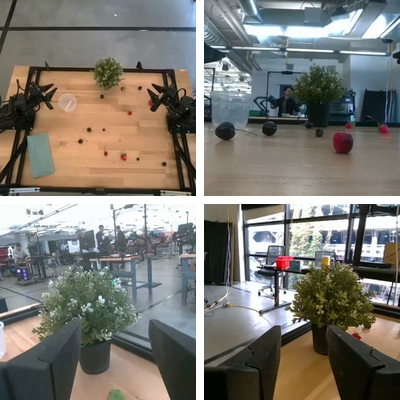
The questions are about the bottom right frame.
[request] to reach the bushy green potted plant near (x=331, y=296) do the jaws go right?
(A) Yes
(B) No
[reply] A
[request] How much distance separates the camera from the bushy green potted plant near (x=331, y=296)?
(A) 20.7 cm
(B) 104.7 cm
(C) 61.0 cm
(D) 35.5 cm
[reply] D
